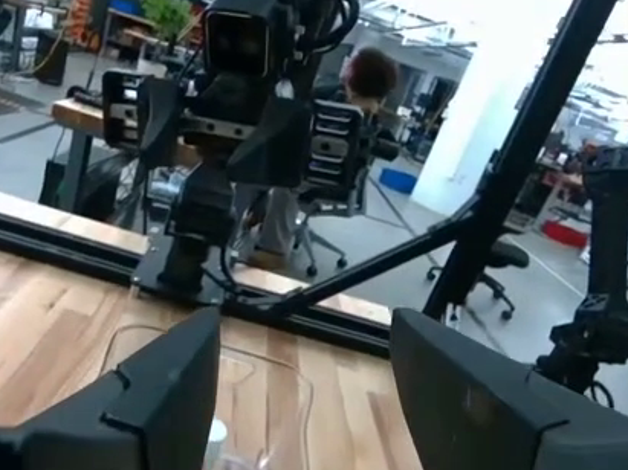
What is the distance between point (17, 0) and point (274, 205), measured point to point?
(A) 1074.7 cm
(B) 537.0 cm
B

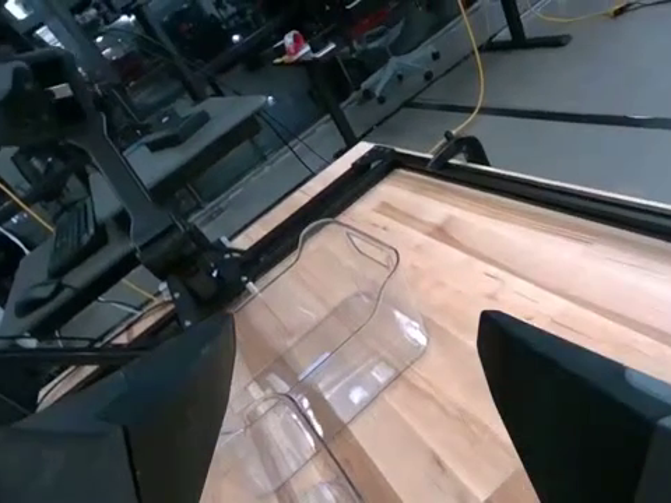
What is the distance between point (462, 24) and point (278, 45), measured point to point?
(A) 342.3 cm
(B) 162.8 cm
B

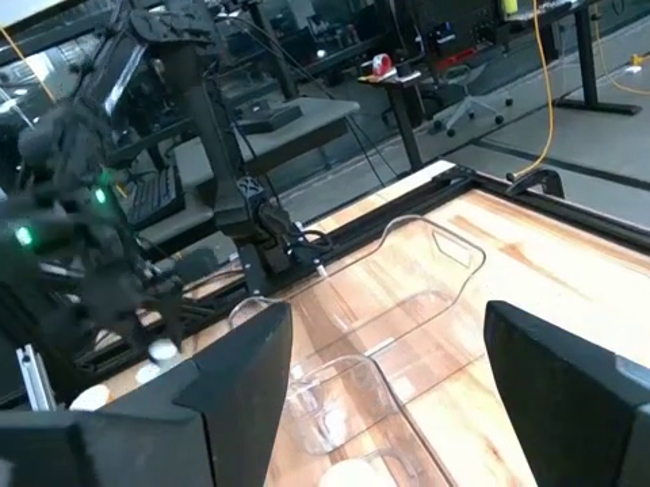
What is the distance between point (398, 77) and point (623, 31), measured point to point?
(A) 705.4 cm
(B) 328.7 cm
B

